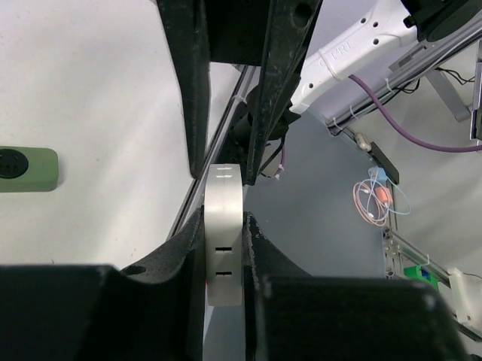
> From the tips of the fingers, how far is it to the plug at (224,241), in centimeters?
About 2.4 cm straight-line.
